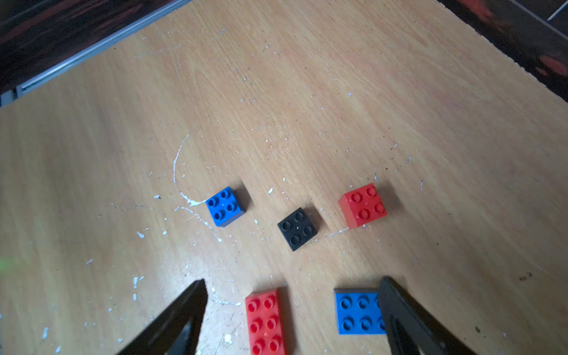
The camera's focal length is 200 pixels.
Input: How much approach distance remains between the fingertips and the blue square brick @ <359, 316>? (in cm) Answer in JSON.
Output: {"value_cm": 4.6}
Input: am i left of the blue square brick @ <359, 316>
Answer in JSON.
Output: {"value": true}
